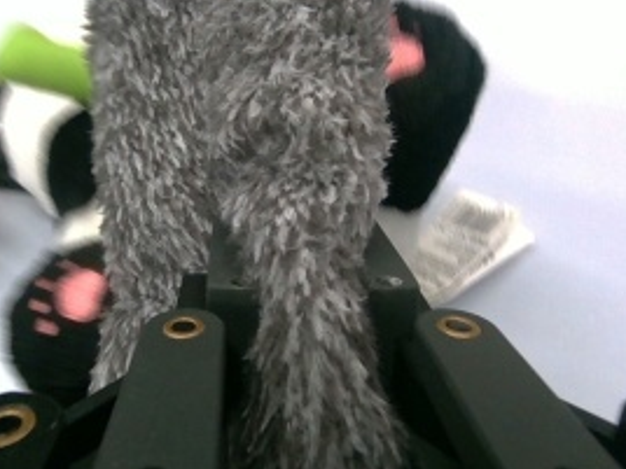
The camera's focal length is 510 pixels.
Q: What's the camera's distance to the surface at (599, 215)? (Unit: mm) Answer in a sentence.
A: Its depth is about 219 millimeters.
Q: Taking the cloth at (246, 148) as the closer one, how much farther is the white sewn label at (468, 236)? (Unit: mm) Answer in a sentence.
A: It's 140 millimeters deeper.
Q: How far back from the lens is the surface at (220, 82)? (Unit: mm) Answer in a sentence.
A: The surface at (220, 82) sits about 93 millimeters away.
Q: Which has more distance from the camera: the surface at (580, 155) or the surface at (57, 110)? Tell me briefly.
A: the surface at (580, 155)
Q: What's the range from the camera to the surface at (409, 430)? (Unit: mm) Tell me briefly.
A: Approximately 75 millimeters.
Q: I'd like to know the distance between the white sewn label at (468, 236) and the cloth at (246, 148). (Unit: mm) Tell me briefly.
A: About 160 millimeters.
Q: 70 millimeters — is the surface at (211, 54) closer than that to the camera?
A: Nope.
